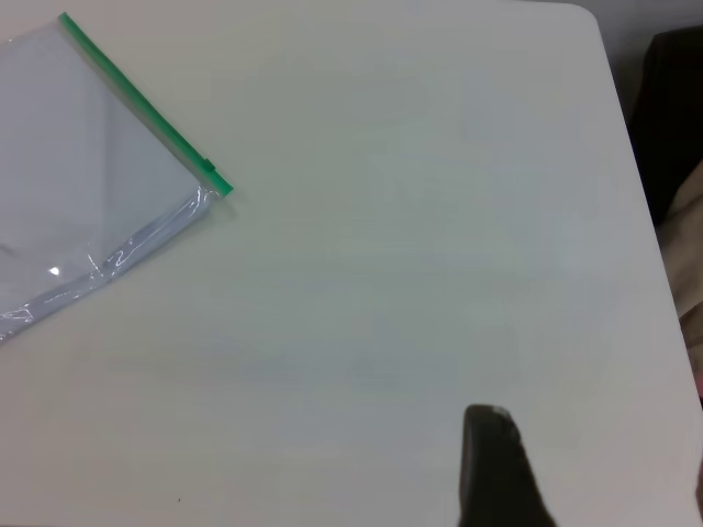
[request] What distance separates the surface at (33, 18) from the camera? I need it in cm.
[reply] About 68.6 cm
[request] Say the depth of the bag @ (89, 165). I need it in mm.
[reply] About 591 mm
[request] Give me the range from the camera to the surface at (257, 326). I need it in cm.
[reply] About 52.2 cm
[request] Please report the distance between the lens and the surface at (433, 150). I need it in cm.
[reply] About 61.7 cm
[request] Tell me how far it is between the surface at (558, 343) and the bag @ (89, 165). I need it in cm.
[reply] About 42.4 cm
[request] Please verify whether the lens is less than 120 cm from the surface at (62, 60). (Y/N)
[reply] Y
